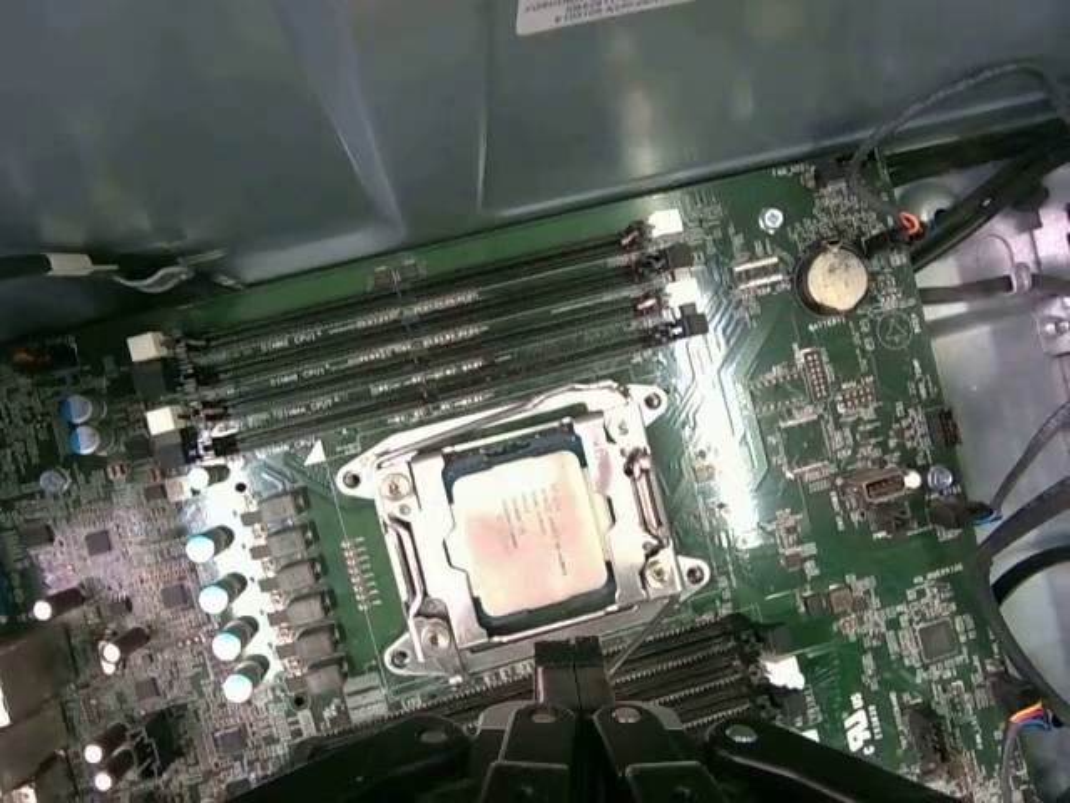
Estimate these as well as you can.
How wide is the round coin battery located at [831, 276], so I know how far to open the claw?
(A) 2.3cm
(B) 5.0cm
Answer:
A
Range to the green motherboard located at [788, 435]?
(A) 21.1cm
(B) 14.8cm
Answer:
A
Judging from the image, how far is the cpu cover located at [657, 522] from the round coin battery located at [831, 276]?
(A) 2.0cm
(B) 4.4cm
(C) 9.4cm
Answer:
C
